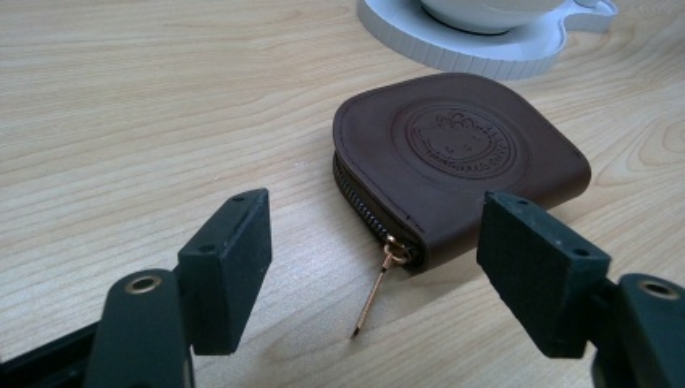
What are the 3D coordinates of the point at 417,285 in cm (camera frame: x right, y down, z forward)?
(3.0, 3.6, 13.9)

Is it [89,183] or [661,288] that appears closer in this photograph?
[661,288]

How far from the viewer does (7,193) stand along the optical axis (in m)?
0.139

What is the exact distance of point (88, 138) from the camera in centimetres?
16.2

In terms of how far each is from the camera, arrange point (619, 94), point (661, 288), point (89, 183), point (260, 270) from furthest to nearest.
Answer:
point (619, 94), point (89, 183), point (260, 270), point (661, 288)

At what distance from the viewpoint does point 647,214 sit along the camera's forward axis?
18.1cm

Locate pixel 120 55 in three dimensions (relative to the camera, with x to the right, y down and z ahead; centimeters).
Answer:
(-13.1, -8.2, 20.5)

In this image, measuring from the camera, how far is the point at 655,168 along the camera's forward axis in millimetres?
205

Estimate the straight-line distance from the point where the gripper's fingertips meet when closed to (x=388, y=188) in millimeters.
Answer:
24

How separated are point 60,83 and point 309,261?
0.544 ft

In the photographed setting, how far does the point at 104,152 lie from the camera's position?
0.158m

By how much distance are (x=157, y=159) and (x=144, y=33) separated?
4.59 inches

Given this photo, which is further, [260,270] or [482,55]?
[482,55]

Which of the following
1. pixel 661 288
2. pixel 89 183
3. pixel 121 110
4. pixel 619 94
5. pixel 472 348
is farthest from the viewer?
pixel 619 94

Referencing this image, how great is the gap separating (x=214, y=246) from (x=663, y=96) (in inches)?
13.48

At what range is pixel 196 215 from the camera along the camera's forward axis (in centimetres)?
14.5

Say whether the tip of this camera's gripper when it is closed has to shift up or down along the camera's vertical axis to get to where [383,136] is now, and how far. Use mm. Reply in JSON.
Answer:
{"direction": "up", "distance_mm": 32}

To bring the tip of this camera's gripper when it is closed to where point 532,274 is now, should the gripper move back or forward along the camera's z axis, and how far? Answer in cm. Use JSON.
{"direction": "back", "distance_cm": 3.6}

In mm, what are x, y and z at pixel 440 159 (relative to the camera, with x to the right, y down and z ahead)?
(41, -15, 147)

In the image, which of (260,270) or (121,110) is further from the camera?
(121,110)

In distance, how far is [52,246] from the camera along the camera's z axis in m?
0.128

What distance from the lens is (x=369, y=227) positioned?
151 mm

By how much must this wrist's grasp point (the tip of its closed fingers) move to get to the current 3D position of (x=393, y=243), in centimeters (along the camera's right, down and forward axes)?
(0.9, 1.1, 1.6)

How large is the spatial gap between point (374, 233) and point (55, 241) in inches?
4.79

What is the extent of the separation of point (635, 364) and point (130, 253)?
5.77 inches

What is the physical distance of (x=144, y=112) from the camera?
0.178m

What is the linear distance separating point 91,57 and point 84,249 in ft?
0.434
